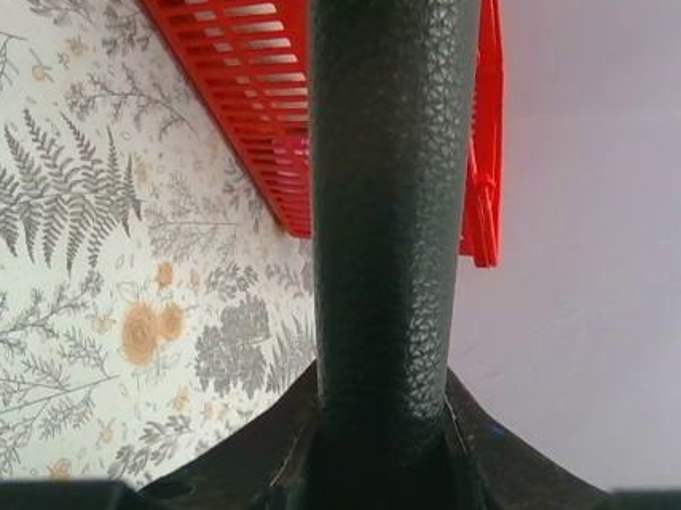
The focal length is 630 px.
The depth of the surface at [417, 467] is 96 mm.
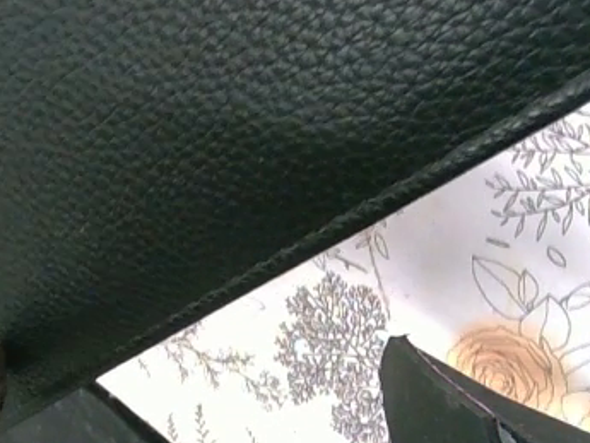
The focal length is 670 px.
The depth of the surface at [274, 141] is 110 mm.
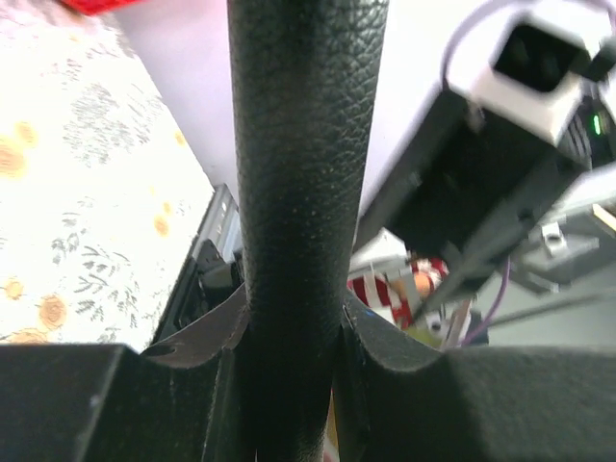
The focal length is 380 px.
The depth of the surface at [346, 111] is 64 mm.
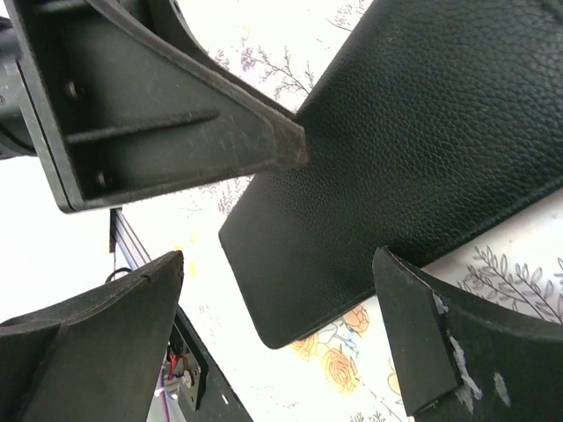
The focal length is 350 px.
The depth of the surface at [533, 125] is 106 mm.
